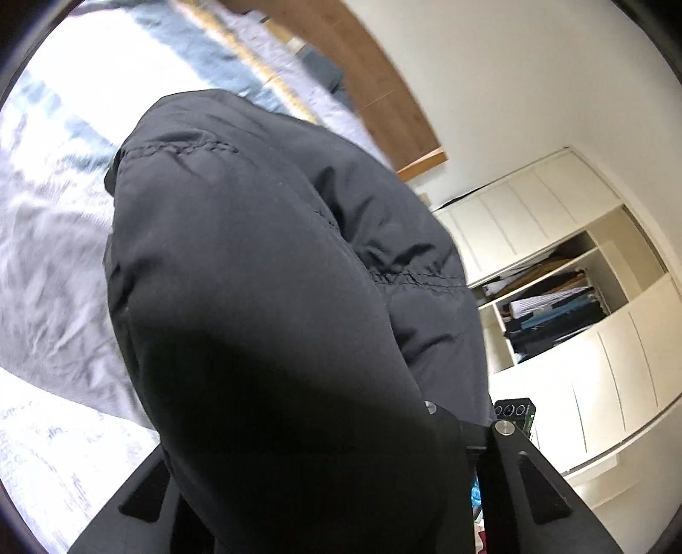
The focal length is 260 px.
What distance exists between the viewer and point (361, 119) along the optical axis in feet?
4.432

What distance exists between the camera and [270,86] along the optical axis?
25.52 inches

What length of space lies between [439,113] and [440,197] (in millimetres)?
770

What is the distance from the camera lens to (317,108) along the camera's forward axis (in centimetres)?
97.1

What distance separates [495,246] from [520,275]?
11.23 inches

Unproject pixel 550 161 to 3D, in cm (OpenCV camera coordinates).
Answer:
(180.7, -113.3, 157.3)

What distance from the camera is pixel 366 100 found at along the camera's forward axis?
125.4 centimetres

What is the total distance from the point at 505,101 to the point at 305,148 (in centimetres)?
205.1

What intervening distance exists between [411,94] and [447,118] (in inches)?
13.49

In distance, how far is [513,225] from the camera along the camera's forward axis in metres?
1.647

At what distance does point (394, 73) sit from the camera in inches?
43.90

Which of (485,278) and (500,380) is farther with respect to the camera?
(485,278)

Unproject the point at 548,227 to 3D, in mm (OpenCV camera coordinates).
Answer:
(1479, -454, 1449)

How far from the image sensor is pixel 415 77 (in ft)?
3.811

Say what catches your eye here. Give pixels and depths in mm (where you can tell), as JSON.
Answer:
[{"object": "wooden headboard", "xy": [367, 85], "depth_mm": 1171}, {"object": "cream wardrobe", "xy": [588, 324]}, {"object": "bed", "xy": [56, 222]}, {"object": "black padded jacket", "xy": [273, 307]}]

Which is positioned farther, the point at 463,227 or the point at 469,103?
the point at 463,227

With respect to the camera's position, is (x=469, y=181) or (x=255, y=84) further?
(x=469, y=181)

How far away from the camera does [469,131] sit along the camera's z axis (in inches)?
58.63
